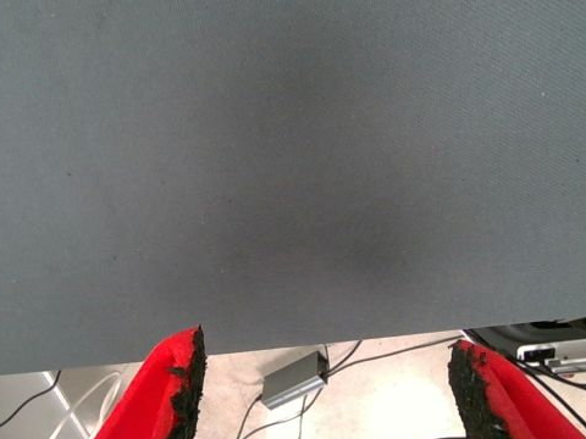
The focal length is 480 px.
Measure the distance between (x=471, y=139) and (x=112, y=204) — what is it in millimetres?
148

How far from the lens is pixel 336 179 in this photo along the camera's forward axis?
19.3 cm

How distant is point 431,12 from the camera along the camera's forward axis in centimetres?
16.3

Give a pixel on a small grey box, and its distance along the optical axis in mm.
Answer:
[294, 379], 1475 mm

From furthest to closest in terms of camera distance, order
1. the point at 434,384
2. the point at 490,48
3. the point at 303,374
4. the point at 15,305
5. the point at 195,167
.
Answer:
the point at 434,384 > the point at 303,374 > the point at 15,305 > the point at 195,167 > the point at 490,48

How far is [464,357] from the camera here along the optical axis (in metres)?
0.09

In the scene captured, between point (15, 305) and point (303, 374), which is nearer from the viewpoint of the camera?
point (15, 305)

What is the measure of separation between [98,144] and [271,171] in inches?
2.75

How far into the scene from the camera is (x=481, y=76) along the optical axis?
17.2 cm

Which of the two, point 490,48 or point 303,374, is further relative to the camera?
point 303,374

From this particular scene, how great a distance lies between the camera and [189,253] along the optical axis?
212 mm

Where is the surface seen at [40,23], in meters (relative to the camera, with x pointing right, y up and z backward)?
(-0.089, 0.069, -0.169)

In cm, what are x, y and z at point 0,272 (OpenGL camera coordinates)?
(-13.8, -2.5, -22.0)

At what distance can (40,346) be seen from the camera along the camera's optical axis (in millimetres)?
241

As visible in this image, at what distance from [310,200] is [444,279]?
71 mm

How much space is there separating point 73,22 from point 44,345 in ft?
0.53

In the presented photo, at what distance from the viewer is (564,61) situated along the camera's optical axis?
0.17m

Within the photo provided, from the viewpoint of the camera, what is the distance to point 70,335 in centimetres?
23.7
